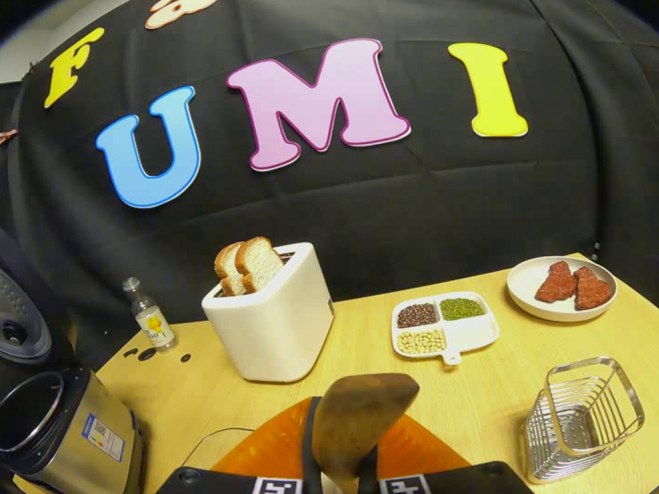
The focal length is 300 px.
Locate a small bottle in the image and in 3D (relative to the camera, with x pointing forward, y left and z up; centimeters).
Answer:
(149, 313), at (53.8, 38.5, -15.3)

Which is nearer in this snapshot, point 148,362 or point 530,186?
point 148,362

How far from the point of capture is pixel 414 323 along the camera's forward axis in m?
0.437

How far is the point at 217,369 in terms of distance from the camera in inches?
18.33

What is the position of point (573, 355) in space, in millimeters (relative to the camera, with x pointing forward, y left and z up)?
(256, -307, -146)

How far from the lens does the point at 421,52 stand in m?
0.548

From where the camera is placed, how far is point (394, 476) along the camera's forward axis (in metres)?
0.061

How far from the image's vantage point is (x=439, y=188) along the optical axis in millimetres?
632

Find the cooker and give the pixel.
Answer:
(63, 429)

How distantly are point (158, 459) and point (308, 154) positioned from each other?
0.682 m

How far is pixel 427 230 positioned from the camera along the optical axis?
25.88 inches

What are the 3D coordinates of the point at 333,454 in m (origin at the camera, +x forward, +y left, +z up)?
(0.072, -0.001, -0.074)

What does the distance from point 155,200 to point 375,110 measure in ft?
1.859

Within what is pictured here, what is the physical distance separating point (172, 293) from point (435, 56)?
962 mm

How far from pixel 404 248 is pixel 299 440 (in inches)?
24.24

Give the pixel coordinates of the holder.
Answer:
(583, 419)

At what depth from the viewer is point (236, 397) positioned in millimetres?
375

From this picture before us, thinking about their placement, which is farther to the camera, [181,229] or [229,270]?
[181,229]

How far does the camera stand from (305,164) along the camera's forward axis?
2.038 ft

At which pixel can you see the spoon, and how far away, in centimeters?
(358, 415), 7.5 centimeters

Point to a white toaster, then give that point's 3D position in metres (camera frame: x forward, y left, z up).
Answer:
(272, 318), at (0.359, 0.072, -0.101)
